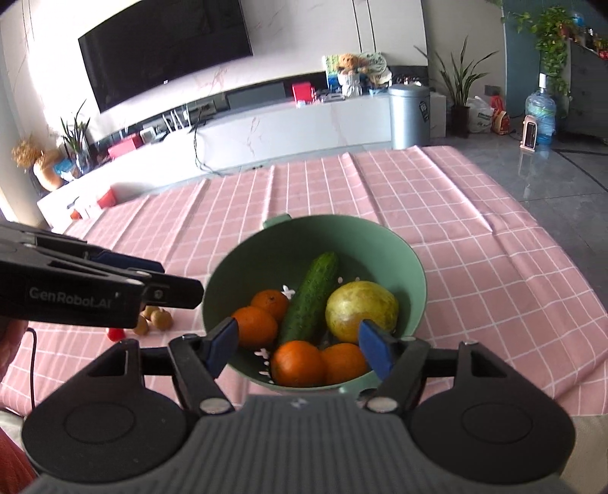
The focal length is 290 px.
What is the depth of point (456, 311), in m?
0.277
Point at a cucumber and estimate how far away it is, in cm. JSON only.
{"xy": [307, 307], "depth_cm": 27.2}
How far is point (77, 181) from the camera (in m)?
1.706
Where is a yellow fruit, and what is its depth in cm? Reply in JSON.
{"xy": [357, 301], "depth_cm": 24.2}
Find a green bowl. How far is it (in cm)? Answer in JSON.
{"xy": [275, 258], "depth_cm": 32.3}
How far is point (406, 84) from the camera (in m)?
1.511
